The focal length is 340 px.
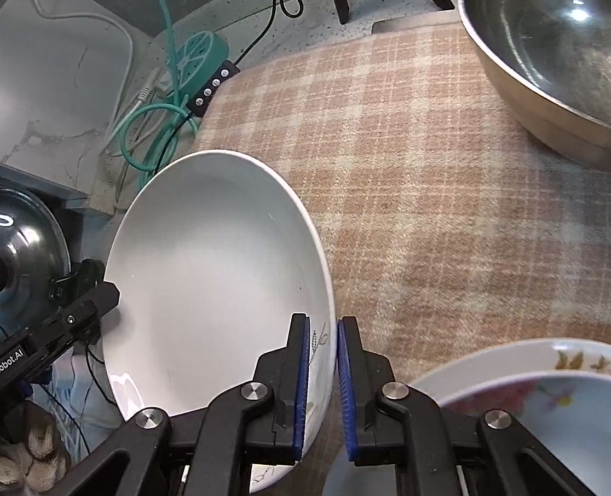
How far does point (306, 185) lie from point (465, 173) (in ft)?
0.34

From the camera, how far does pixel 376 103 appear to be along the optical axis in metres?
0.21

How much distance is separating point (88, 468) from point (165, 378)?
0.467 feet

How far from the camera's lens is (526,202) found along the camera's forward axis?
0.480 ft

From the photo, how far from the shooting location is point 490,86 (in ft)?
0.55

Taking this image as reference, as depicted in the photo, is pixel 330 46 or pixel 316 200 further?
pixel 330 46

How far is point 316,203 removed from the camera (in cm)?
21.7

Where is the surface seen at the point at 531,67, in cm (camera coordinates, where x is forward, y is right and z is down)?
(12.3, 11.3, -9.1)

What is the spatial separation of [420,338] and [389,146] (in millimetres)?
115

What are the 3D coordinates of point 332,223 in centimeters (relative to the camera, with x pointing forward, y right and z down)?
(20.8, 1.6, -1.5)

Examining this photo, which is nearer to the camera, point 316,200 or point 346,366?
point 346,366

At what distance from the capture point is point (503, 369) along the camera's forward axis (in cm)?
11.7

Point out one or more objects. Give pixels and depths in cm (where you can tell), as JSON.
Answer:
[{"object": "plate", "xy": [218, 288], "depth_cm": 17.8}, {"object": "glass pot lid", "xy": [10, 244]}, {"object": "large steel bowl", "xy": [595, 47]}, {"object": "small painted sprig", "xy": [319, 340], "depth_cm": 12.7}, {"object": "cloth", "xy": [426, 168], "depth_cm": 18.1}]

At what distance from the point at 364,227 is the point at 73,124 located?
0.45m

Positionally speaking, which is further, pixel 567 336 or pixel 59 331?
pixel 59 331

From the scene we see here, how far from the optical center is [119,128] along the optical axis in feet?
1.14

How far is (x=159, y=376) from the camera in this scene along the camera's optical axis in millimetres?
183

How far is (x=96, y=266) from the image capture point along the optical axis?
1.431 ft
